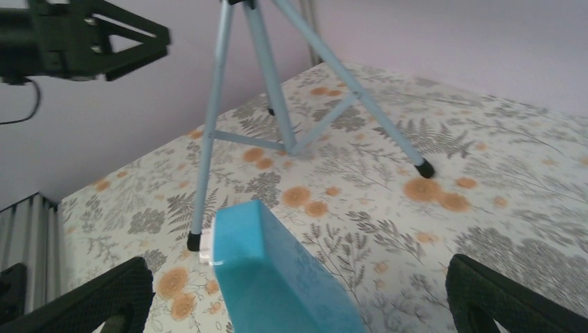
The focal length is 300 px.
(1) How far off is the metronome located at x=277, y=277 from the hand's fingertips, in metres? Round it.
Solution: It's 0.04 m.
